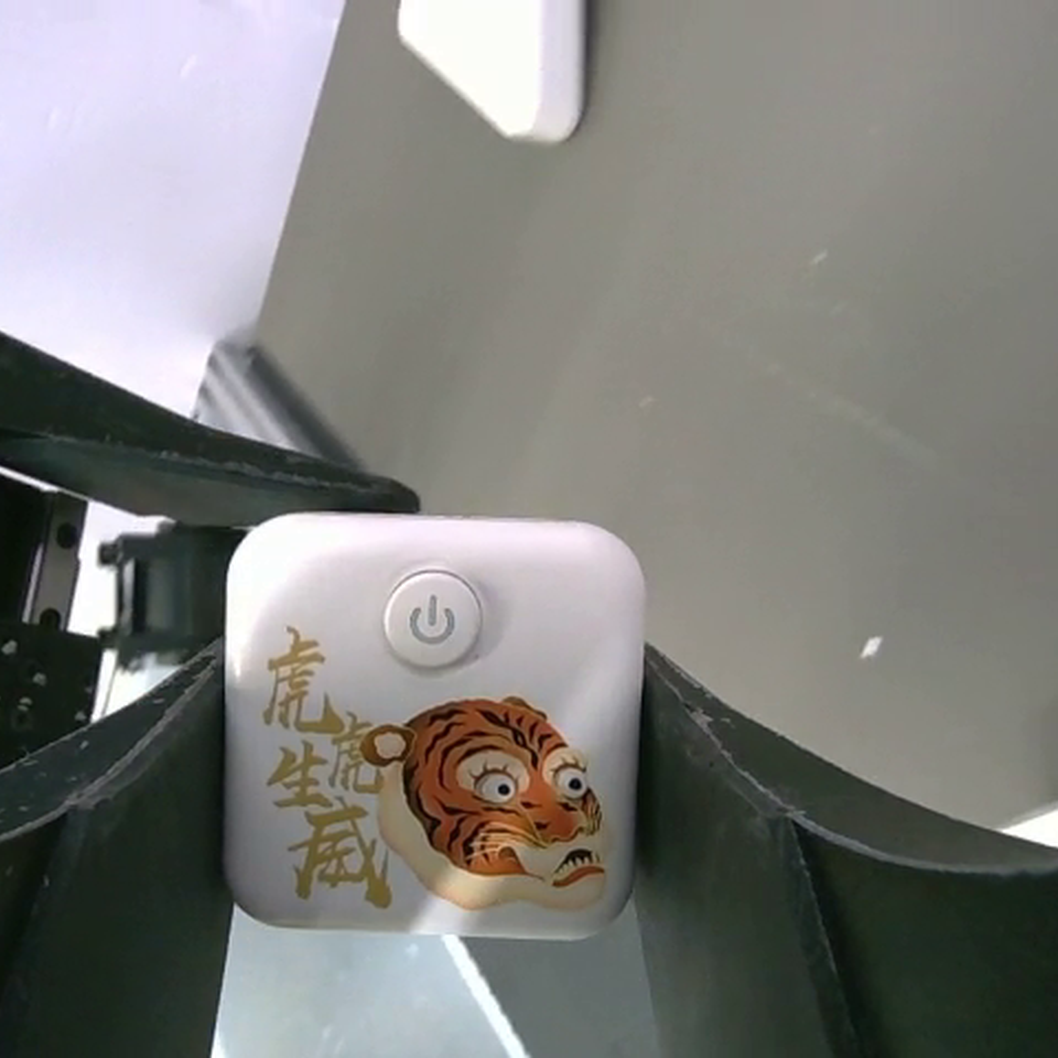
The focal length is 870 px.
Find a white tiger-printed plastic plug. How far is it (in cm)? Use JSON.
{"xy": [435, 673], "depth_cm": 11.0}
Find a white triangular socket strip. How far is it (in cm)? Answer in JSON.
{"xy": [510, 56], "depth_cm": 40.6}
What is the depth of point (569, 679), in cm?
11.2
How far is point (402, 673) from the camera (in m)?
0.110
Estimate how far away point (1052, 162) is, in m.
0.259
